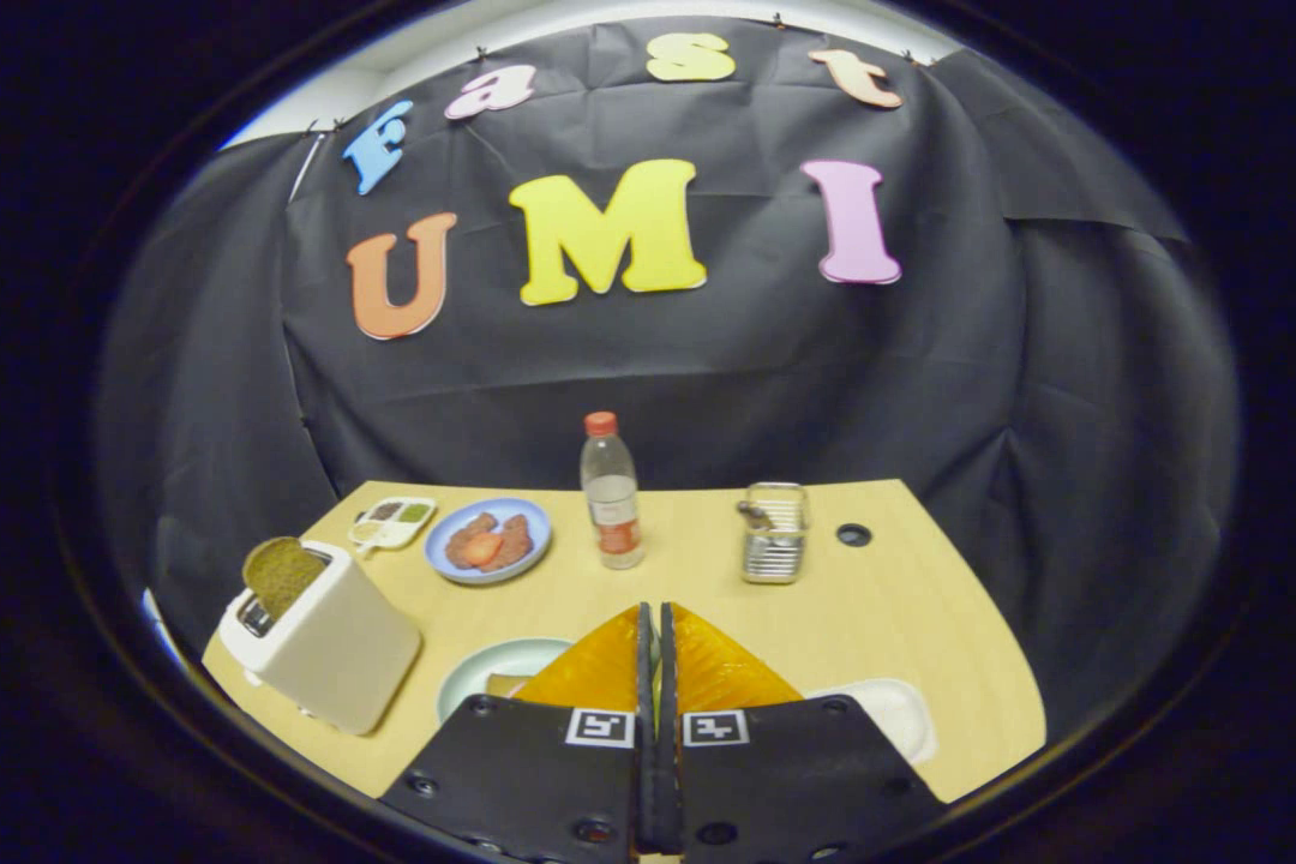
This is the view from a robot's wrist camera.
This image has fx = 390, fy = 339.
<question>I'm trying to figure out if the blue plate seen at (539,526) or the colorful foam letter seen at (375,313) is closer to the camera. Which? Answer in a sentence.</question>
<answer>Between the colorful foam letter seen at (375,313) and the blue plate seen at (539,526), the nearer to the camera turns out to be the blue plate.</answer>
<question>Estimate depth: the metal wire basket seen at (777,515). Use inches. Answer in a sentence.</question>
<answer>From the lens, the metal wire basket seen at (777,515) is about 19.1 inches away.</answer>
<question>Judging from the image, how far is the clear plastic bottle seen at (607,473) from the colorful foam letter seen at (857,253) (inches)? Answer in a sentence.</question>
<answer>The direct distance between the clear plastic bottle seen at (607,473) and the colorful foam letter seen at (857,253) works out to 25.2 inches.</answer>
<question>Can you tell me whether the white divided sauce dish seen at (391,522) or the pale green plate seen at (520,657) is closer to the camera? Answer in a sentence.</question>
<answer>In this photo, of the white divided sauce dish seen at (391,522) and the pale green plate seen at (520,657), the one closer to the camera is the pale green plate.</answer>
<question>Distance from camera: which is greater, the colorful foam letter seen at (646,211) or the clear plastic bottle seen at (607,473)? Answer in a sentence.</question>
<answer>Checking the colorful foam letter seen at (646,211) against the clear plastic bottle seen at (607,473), the farther from the camera turns out to be the colorful foam letter.</answer>
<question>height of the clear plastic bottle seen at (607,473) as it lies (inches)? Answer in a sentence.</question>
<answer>In this pose, the height of the clear plastic bottle seen at (607,473) is 8.9 inches.</answer>
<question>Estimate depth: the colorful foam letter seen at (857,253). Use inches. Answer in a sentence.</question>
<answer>The depth of the colorful foam letter seen at (857,253) is 23.1 inches.</answer>
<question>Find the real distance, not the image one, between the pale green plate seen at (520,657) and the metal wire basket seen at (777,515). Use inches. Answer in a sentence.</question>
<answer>In the real scene, the pale green plate seen at (520,657) and the metal wire basket seen at (777,515) are separated by 14.6 inches, point to point.</answer>
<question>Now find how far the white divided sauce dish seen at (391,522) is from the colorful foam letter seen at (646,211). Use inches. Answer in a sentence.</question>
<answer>The direct distance between the colorful foam letter seen at (646,211) and the white divided sauce dish seen at (391,522) works out to 32.1 inches.</answer>
